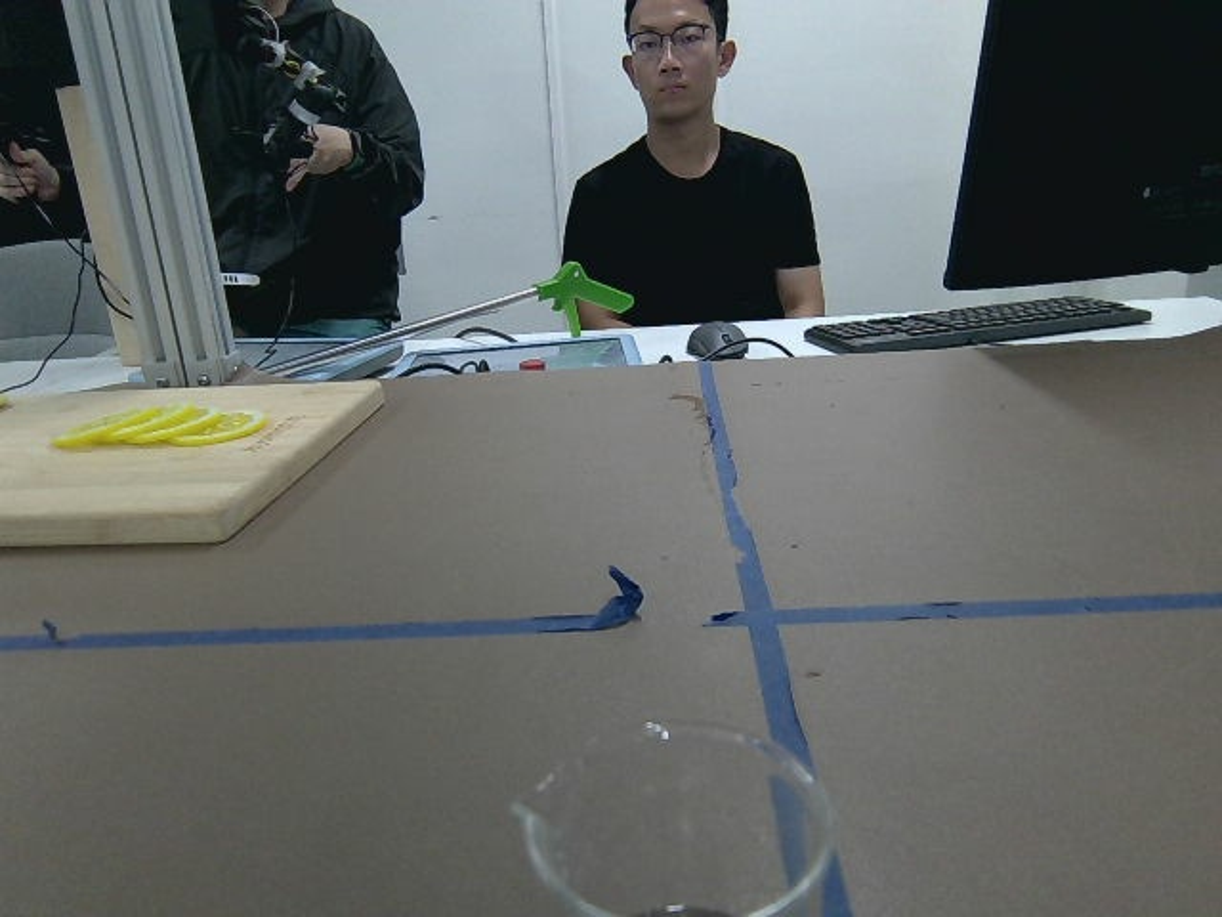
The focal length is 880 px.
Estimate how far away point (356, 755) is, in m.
0.260
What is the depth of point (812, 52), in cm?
237.9
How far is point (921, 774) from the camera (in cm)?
23.8
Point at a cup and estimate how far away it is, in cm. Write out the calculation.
Position in the image: (694, 820)
Opposite edges: (522, 819), (831, 819)
Apparent size = 831 − 522 = 309 px
True size ≈ 7.8 cm
Distance = focal length × true size / apparent size = 880 × 7.8 / 309 = 22.2 cm
